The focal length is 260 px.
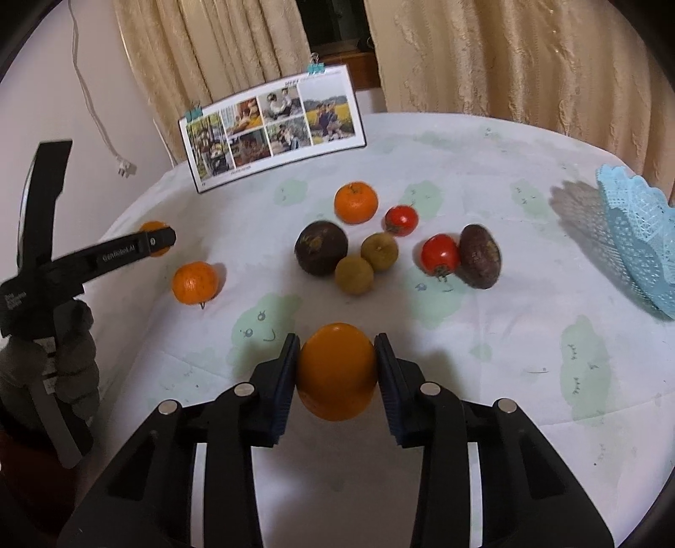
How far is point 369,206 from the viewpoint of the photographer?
0.214 m

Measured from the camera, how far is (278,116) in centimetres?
33.9

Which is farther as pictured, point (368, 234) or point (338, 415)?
point (368, 234)

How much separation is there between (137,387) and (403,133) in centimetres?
48.9

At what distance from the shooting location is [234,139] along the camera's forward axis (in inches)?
13.87

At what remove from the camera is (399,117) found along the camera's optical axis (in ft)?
1.282

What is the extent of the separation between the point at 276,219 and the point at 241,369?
0.165 meters

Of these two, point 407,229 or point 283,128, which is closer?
point 407,229

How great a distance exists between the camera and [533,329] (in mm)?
123

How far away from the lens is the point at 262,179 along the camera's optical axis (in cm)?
35.5

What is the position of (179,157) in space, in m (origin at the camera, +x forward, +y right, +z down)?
(0.792, -0.600, -0.460)

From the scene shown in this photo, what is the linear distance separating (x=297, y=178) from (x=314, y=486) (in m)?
0.331

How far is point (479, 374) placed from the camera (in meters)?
0.117

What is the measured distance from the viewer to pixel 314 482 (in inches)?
3.84

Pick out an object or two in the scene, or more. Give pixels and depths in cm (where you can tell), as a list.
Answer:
- basket (641, 236)
- table (506, 358): 11.7 cm

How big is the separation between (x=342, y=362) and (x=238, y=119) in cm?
40.1

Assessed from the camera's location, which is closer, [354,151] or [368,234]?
[368,234]

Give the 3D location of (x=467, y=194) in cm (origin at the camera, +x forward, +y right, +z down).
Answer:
(22.9, 13.4, -8.2)
